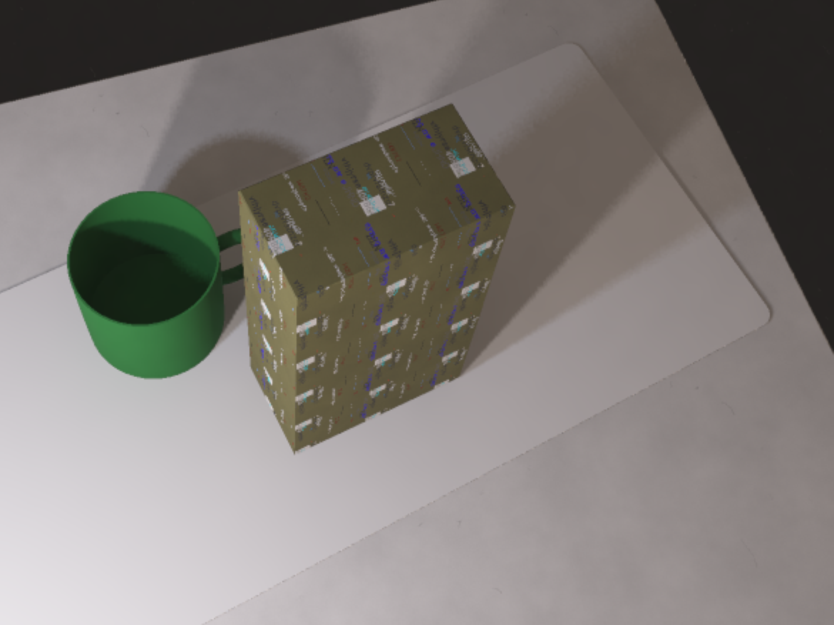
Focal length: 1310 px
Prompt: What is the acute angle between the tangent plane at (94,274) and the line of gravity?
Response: 1 deg.

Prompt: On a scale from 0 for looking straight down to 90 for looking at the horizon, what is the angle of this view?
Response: 24 deg.

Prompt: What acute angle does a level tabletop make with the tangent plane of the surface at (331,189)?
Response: 0 deg.

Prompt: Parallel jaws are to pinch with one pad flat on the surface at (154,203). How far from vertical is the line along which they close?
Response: 90 deg.

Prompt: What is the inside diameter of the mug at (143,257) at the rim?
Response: 0.093 meters.

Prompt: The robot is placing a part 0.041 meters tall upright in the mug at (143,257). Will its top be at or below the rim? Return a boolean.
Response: True

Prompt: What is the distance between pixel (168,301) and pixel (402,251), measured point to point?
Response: 0.295 meters.

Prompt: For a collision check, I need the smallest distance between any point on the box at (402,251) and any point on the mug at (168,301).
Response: 0.028 meters.

